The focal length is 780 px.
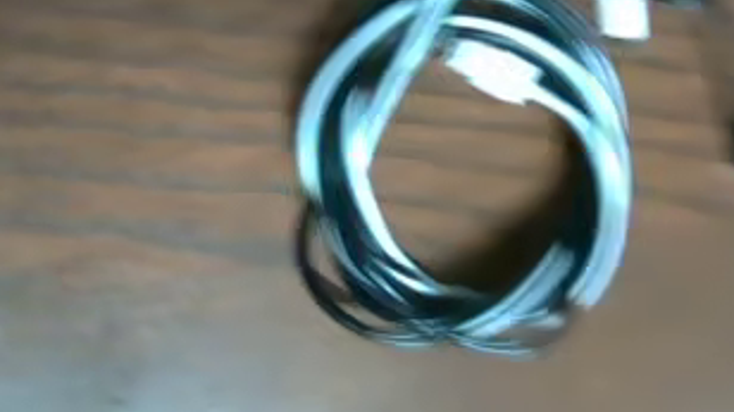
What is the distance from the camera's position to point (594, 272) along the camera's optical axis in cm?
25.8

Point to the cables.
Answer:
[465, 129]

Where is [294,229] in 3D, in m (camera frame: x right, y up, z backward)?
(-0.022, -0.007, -0.238)

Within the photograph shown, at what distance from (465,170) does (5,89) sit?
0.14 meters

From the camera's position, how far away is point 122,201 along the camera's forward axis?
0.22 meters

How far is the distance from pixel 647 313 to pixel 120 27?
0.21m

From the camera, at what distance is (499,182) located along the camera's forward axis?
10.36 inches

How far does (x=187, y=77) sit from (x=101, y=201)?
0.141 feet

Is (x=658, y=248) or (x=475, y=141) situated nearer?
(x=475, y=141)

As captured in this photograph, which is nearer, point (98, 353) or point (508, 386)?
point (98, 353)

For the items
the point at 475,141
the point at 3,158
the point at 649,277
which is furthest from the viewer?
the point at 649,277

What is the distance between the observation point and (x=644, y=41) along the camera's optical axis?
0.928ft

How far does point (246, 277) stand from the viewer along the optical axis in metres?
0.23

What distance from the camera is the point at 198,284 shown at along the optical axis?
8.98 inches

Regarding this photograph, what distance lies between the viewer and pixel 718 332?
0.30 meters

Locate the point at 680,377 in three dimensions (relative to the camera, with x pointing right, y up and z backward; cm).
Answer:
(12.0, -6.5, -29.6)

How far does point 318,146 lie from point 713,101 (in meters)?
0.16

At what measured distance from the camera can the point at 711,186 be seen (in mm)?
297
